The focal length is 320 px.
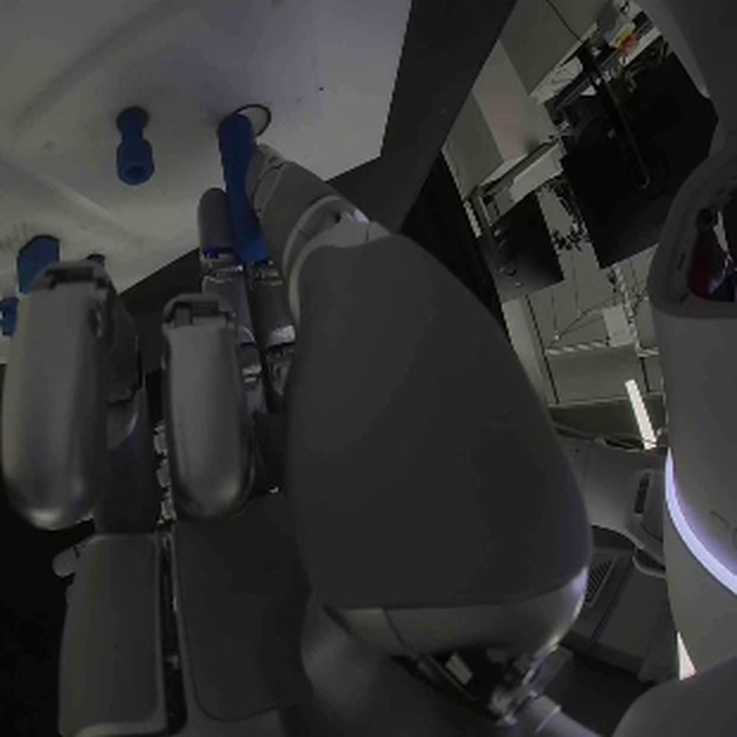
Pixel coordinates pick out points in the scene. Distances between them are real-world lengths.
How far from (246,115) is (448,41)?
0.386ft

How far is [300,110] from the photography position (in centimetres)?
13.0

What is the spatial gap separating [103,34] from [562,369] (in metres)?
4.585

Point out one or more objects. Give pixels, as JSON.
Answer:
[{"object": "blue peg", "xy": [241, 203]}]

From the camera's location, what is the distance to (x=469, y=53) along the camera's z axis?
0.502 ft

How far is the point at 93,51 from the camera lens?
0.166ft

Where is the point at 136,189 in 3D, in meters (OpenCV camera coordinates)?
(-0.110, -0.065, 0.115)

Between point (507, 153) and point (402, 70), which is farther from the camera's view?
point (507, 153)

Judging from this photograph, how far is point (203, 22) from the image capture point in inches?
2.51

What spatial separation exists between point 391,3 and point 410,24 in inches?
0.80

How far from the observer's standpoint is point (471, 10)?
0.118 meters

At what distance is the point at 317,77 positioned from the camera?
4.61 inches

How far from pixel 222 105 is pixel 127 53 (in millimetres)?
46

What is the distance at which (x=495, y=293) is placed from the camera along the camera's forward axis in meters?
1.318

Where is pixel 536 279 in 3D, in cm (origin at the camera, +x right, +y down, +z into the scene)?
(79.5, -30.7, 137.8)

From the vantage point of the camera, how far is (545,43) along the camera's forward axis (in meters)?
0.654

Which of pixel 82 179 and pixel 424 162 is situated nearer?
pixel 82 179

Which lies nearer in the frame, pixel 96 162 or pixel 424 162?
pixel 96 162
